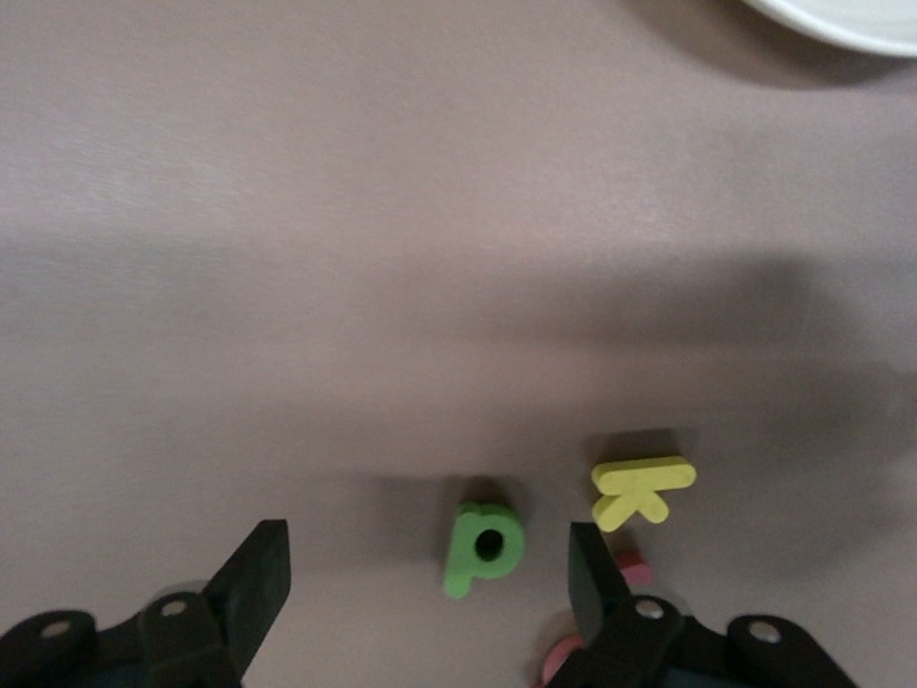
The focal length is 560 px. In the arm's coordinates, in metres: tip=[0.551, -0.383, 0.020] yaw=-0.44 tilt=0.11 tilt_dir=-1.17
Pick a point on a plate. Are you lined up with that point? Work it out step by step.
Plate: at (880, 27)
Where the gripper would land: (426, 520)
Offset right in the picture ≈ 0.125 m
Offset up in the picture ≈ 0.147 m
Picture right, in the arm's axes = (cos(yaw), sin(yaw)) = (cos(-0.44), sin(-0.44)) = (0.905, -0.426)
Picture up, in the arm's axes = (-sin(yaw), cos(yaw)) = (0.426, 0.905)
Move = offset right * picture right + offset up * picture up = 0.125 * (0.905, -0.426) + 0.147 * (0.426, 0.905) = (0.176, 0.080) m
Target = tip + move = (0.551, -0.383) + (0.176, 0.080) = (0.727, -0.303) m
Length of the move = sqrt(0.176^2 + 0.080^2) = 0.193 m
Lined up (within 0.02 m)? 0.193 >= 0.02, so no
